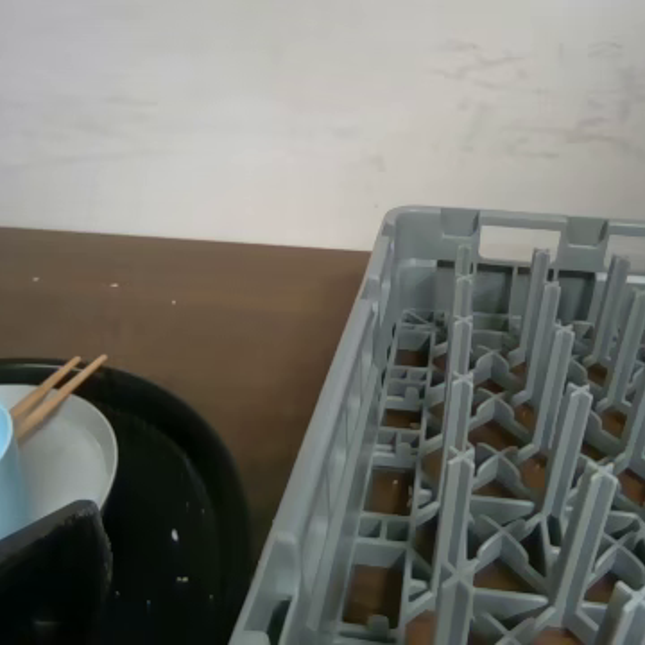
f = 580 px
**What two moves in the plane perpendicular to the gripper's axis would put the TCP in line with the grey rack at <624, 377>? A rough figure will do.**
16 cm to the right / 12 cm down

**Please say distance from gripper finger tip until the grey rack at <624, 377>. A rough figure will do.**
33 cm

